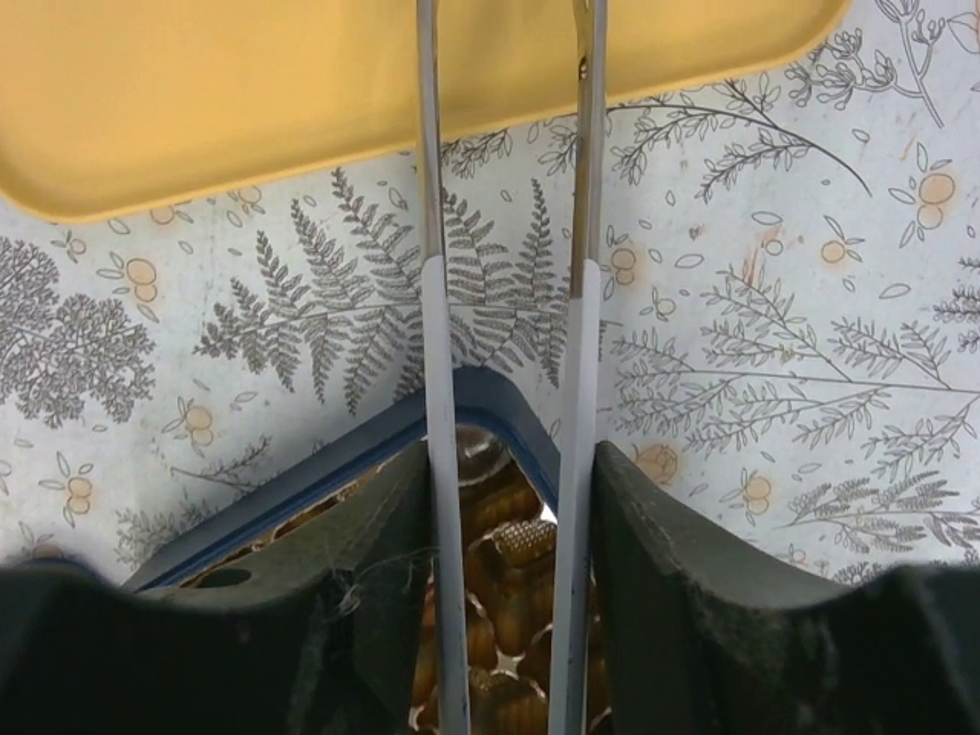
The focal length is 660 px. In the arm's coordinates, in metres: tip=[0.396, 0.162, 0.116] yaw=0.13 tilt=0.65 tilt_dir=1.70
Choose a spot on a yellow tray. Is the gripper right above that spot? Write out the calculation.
Yellow tray: pixel (137, 103)
Spot straight below the gripper: (514, 359)
Offset right in the image ≈ -0.132 m
Offset up in the image ≈ 0.095 m
Image right, in the arm's axes = (cos(yaw), sin(yaw)) = (cos(0.13), sin(0.13)) = (0.992, 0.130)
Image up, in the arm's axes = (-sin(yaw), cos(yaw)) = (-0.130, 0.992)
Move = offset right · image right + offset up · image up = -0.132 · (0.992, 0.130) + 0.095 · (-0.130, 0.992) = (-0.143, 0.077) m
Goal = tip + move = (0.396, 0.162) + (-0.143, 0.077) = (0.253, 0.239) m
Distance to move = √((-0.143)² + 0.077²) = 0.162 m
Lined up (within 0.02 m)? 0.162 ≥ 0.02, so no
